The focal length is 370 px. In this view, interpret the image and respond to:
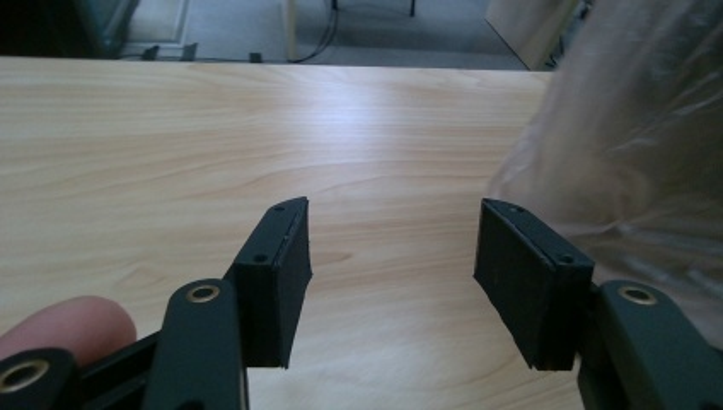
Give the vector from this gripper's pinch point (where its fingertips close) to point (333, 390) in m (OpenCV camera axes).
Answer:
(-0.022, 0.071, 0.043)

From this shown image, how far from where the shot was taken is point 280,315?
79 mm

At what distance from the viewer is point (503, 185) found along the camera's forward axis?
24.8 cm

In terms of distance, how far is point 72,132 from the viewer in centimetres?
22.7

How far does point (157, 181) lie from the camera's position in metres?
0.21

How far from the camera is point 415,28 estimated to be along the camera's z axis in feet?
6.06

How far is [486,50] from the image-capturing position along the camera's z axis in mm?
1822

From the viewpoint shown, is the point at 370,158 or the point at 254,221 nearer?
the point at 254,221

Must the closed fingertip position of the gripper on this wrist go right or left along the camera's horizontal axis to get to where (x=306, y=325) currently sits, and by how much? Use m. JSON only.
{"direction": "left", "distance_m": 0.036}

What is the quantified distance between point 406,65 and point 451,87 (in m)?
1.38

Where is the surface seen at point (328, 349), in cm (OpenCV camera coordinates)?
(-1.5, 6.5, 16.7)

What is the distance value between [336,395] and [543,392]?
0.10 metres

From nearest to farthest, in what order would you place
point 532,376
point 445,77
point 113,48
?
1. point 532,376
2. point 445,77
3. point 113,48

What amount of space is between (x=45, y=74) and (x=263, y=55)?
52.60 inches

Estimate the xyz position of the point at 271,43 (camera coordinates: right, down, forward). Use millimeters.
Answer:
(-378, -680, 1553)

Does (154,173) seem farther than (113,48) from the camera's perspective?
No

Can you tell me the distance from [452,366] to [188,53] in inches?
61.10

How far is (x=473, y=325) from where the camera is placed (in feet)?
0.61

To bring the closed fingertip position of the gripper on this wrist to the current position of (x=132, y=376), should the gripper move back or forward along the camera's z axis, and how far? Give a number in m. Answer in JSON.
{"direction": "back", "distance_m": 0.048}

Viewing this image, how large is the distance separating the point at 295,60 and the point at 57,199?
4.654 feet

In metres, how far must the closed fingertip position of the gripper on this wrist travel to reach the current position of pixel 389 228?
0.10

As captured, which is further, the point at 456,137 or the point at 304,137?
the point at 456,137

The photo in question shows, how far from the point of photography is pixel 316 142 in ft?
0.83

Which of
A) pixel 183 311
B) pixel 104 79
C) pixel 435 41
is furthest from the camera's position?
pixel 435 41

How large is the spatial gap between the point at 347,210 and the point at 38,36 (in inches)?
41.59

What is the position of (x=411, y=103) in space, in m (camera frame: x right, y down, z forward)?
(0.041, -0.083, 0.301)

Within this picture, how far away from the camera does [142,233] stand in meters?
0.19
